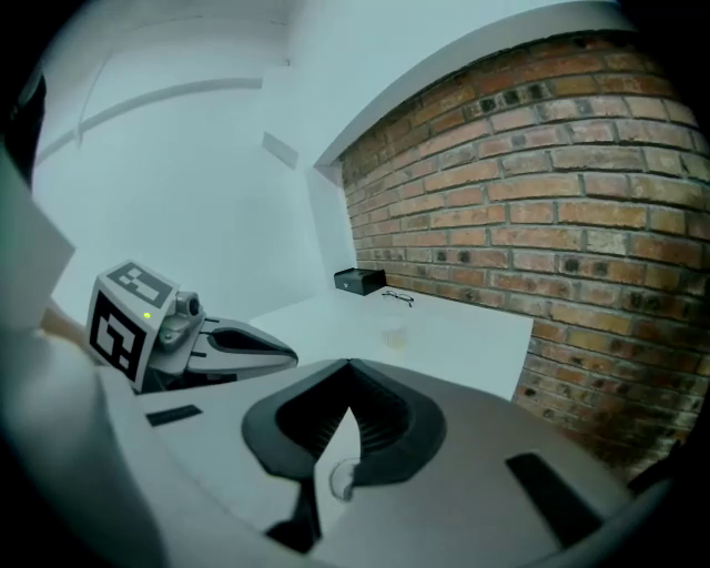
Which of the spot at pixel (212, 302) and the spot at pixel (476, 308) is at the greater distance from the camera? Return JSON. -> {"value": "spot at pixel (212, 302)"}
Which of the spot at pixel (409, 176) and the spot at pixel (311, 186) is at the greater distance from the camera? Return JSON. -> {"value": "spot at pixel (311, 186)"}
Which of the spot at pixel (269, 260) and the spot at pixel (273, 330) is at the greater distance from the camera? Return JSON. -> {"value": "spot at pixel (269, 260)"}
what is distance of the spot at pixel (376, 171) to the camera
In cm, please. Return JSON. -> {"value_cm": 62}
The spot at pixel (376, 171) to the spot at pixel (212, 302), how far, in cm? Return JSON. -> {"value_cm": 98}
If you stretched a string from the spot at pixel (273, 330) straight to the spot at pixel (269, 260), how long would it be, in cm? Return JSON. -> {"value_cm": 42}
